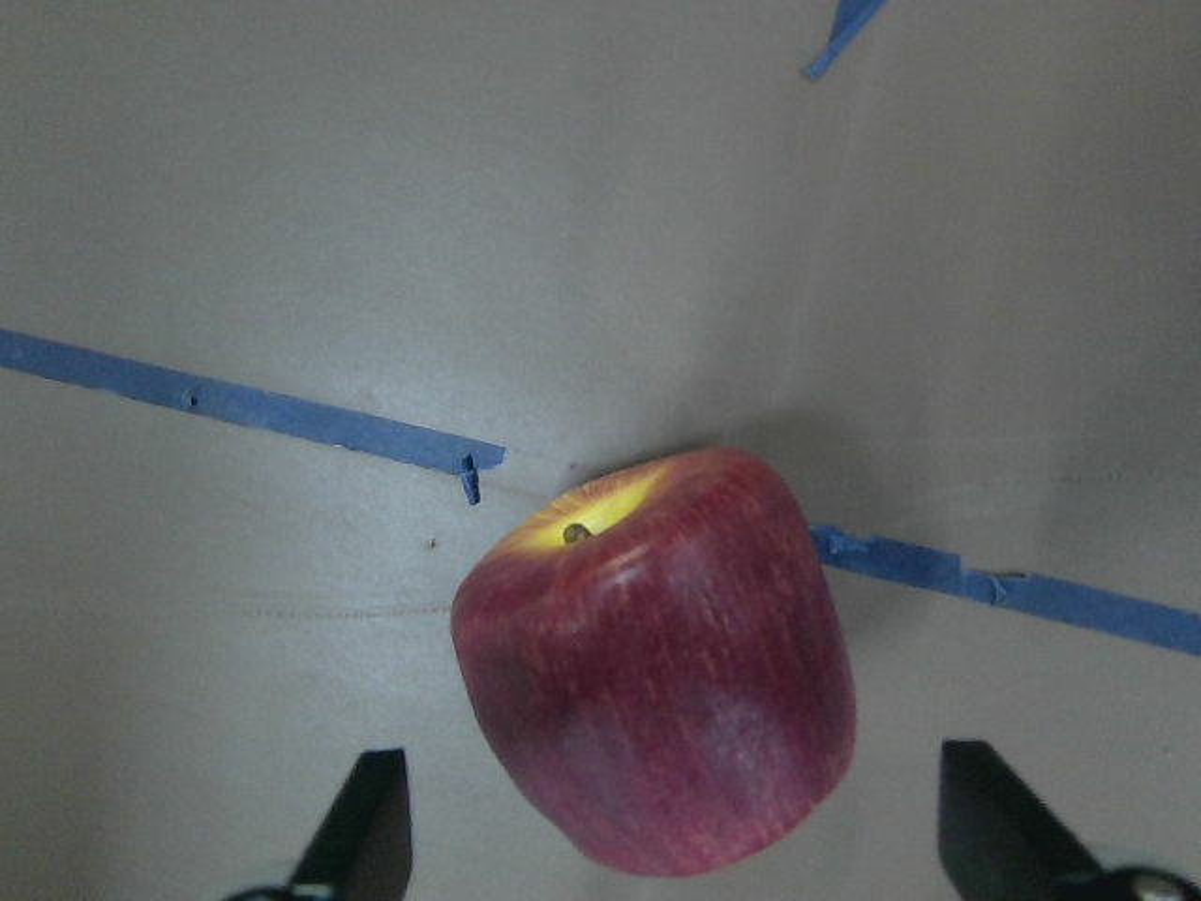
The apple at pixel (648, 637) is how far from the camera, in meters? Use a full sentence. The apple at pixel (648, 637) sits 0.142 meters from the camera.
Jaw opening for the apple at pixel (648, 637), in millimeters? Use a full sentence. To fit around the apple at pixel (648, 637), the fingers should spread 68 millimeters.
